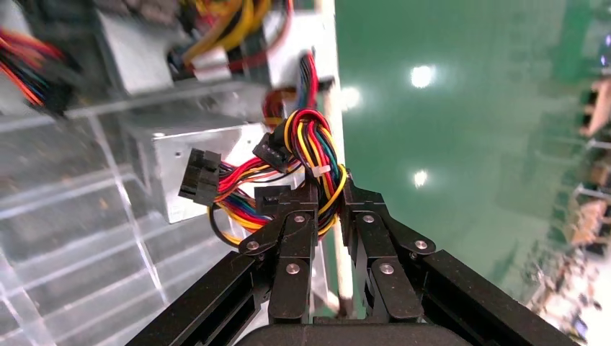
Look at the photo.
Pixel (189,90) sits 14.6 in from the camera.
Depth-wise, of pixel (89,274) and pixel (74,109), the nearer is pixel (74,109).
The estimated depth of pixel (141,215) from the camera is 15.0 in.
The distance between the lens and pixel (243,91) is 16.0 in.
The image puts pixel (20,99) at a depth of 7.2 in.
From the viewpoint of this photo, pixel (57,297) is 13.6 in away.
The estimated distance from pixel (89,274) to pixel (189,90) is 9.6 in.
